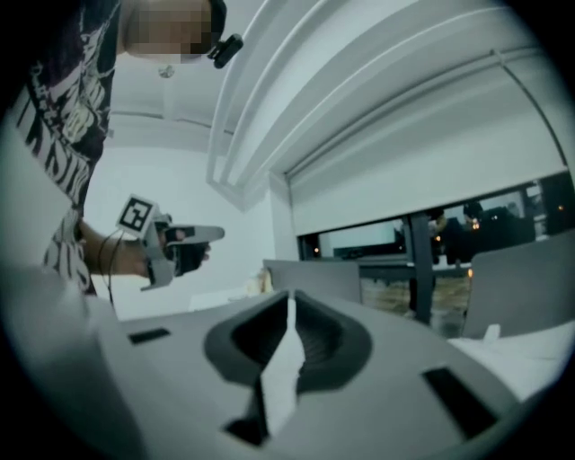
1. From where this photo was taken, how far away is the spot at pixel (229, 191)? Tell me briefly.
Its depth is about 1778 mm.
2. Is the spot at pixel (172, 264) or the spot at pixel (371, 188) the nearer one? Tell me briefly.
The spot at pixel (172, 264).
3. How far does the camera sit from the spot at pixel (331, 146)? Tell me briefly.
Estimated at 852 mm.
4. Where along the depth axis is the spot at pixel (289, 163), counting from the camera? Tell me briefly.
Looks like 1113 mm.
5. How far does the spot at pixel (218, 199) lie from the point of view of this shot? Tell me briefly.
I'd say 1674 mm.
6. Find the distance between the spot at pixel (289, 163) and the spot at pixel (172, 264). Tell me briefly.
That's roughly 1132 mm.
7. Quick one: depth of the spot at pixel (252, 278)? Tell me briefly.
Roughly 897 mm.
